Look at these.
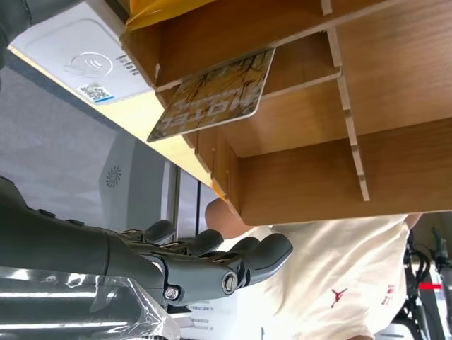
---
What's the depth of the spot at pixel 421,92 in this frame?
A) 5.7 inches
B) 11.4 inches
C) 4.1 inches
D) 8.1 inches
D
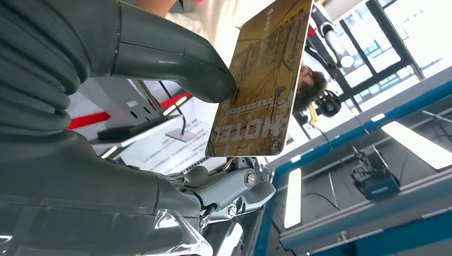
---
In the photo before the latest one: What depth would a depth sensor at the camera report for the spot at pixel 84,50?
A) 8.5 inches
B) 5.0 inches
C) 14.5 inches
A
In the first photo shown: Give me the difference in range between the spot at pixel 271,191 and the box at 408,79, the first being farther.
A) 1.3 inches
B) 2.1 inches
B
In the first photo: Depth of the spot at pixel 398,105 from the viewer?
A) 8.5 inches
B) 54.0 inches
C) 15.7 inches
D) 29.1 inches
A
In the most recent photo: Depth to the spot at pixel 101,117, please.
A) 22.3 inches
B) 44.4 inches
B
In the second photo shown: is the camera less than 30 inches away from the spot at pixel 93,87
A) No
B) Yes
A
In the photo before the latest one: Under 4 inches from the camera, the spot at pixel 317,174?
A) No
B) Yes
A
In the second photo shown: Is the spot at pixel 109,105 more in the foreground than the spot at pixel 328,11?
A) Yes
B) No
A
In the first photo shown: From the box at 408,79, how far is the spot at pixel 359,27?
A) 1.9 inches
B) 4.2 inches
A
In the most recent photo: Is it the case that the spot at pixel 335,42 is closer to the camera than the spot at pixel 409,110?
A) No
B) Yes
B
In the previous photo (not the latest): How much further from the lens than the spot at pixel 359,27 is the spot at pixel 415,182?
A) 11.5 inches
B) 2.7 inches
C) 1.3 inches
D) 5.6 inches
C
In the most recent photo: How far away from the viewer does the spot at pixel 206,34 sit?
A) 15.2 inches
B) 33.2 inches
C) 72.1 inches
B
